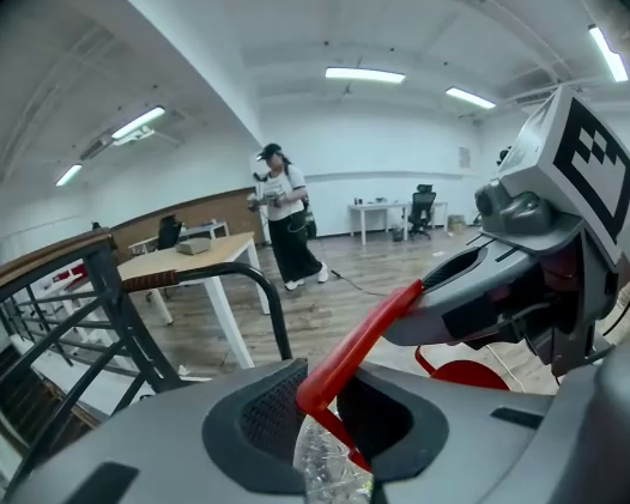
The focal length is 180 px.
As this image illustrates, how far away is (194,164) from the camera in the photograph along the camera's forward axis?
144.72 inches

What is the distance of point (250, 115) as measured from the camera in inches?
103.23

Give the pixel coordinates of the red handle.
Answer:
(350, 350)

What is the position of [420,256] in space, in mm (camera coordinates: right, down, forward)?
(1640, 51, 2600)

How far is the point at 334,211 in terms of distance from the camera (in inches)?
168.98

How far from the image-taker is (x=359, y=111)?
11.748 feet

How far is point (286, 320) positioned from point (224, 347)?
551mm

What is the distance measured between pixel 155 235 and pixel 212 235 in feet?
7.343

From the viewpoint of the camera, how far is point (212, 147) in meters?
3.620

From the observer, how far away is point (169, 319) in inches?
60.51

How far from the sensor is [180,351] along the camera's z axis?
1158 millimetres

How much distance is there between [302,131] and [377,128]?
5.607ft

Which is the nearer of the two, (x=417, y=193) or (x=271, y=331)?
(x=271, y=331)

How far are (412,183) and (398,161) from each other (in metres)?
0.678

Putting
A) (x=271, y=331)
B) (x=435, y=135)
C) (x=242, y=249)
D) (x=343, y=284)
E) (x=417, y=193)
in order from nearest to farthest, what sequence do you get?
1. (x=242, y=249)
2. (x=271, y=331)
3. (x=343, y=284)
4. (x=417, y=193)
5. (x=435, y=135)

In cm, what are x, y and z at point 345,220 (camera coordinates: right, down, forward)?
(73.5, -76.0, 437.2)

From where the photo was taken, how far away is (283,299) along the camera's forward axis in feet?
5.951

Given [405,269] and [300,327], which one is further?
[405,269]
